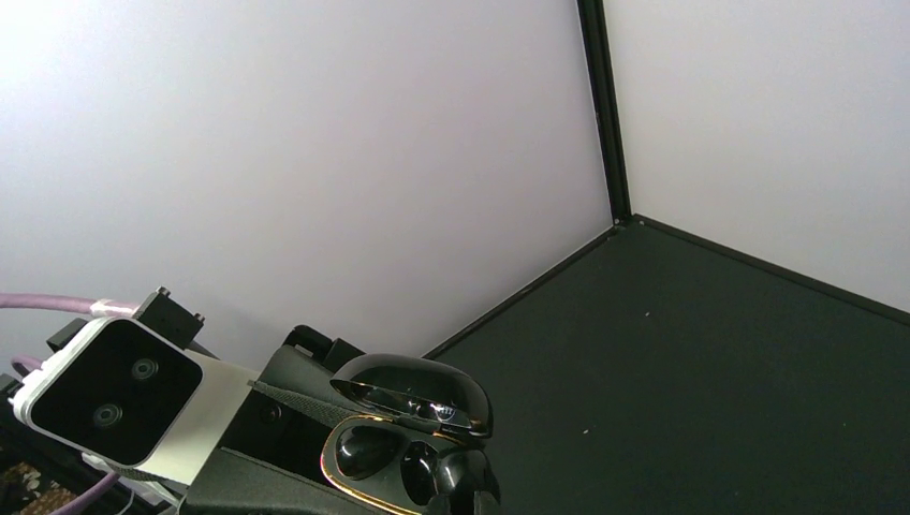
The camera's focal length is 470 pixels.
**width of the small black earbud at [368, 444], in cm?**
I'd estimate 1.8cm.

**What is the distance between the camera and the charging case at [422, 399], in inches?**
Its depth is about 5.2in.

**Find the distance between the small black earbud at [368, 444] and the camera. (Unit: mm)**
It's about 137mm away.

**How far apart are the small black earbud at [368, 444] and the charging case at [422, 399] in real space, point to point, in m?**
I'd say 0.023m.

